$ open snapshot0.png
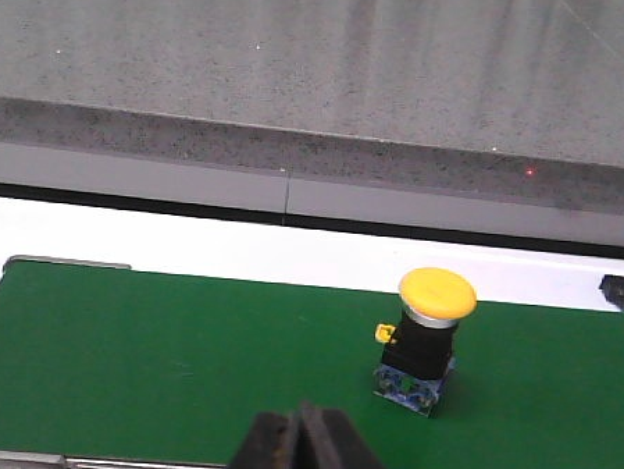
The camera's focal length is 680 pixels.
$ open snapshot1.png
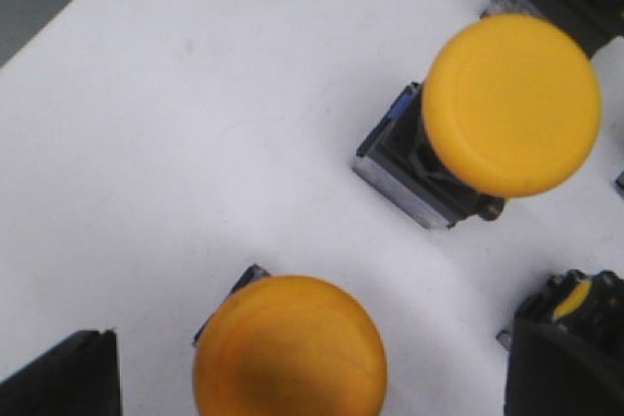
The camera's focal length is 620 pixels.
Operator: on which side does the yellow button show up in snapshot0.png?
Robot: right
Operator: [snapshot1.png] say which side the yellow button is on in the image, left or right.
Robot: right
